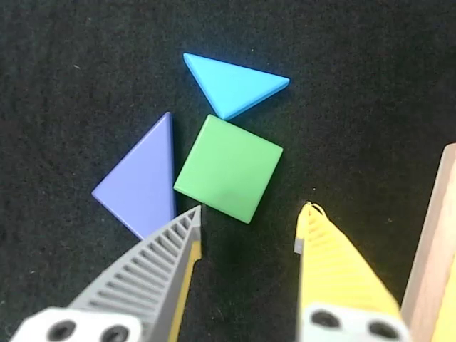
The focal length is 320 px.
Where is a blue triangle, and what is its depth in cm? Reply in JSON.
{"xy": [231, 84], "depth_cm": 13.6}
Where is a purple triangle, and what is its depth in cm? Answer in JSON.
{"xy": [142, 182], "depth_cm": 13.2}
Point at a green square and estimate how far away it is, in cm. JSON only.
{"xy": [228, 168], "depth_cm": 13.2}
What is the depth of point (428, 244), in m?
0.129
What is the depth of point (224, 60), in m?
0.146
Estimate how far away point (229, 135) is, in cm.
13.3
